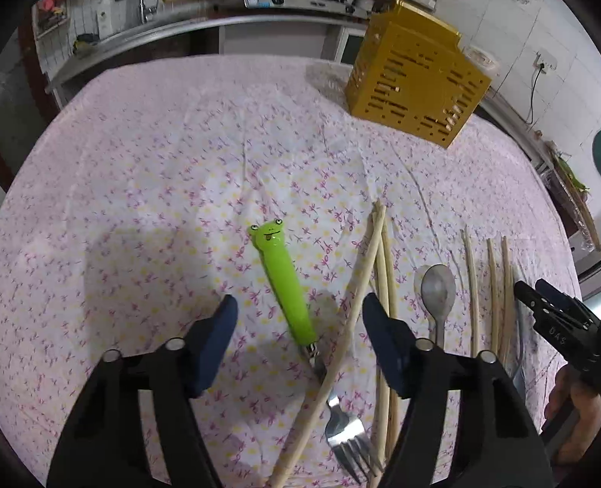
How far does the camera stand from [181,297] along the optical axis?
0.127 metres

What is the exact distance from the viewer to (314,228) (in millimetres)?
168

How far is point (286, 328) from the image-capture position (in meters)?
0.134

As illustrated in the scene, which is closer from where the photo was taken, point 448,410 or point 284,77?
point 448,410

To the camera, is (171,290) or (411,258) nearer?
(171,290)

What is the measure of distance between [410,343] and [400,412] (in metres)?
0.088

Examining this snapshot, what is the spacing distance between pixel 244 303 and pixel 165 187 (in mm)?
108

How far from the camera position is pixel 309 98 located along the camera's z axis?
24.5cm

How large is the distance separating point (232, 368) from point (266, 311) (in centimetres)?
4.0

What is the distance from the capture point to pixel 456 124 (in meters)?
0.232

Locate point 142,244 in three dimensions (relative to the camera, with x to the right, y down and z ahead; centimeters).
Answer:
(-10.8, 0.1, 13.6)

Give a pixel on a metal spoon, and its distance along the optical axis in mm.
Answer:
[437,290], 154 mm

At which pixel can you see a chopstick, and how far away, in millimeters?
(367, 271), 160 millimeters

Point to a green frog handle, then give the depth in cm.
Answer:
(286, 280), 14.2 cm

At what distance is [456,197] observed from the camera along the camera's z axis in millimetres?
221

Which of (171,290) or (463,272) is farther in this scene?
(463,272)

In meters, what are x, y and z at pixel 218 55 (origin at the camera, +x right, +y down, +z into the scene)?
(-0.140, -0.318, 0.288)

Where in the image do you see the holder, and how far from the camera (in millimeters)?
[414, 83], 197 millimeters

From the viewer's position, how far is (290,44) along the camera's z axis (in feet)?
2.546

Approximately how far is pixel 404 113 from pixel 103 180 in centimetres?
32.8

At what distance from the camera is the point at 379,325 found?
0.307ft
